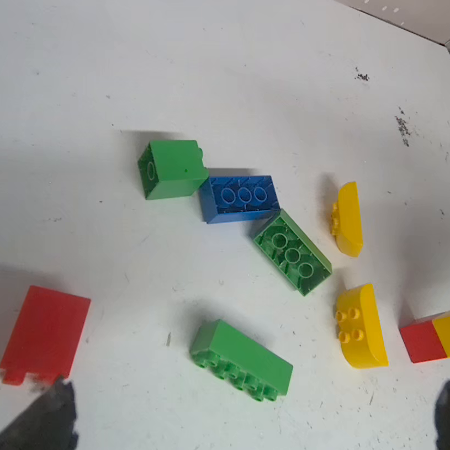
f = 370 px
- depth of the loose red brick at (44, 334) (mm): 189
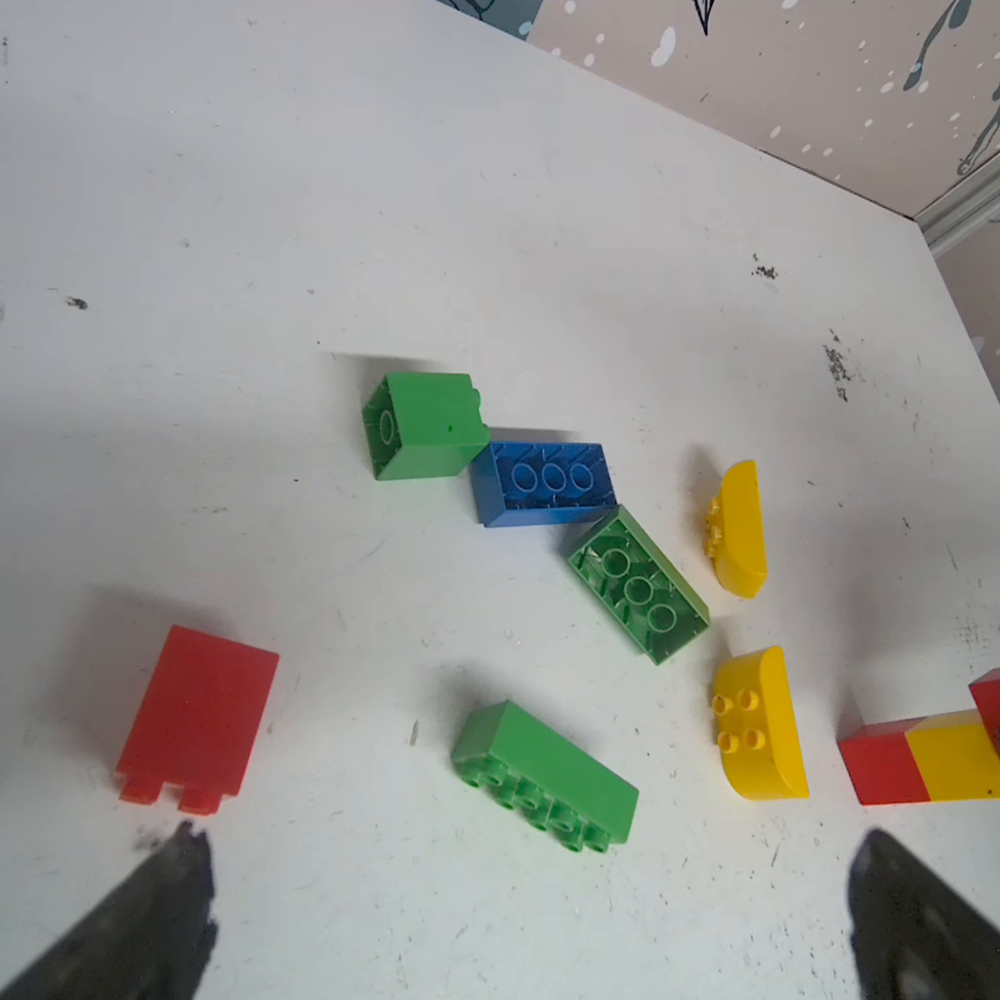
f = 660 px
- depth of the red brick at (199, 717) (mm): 184
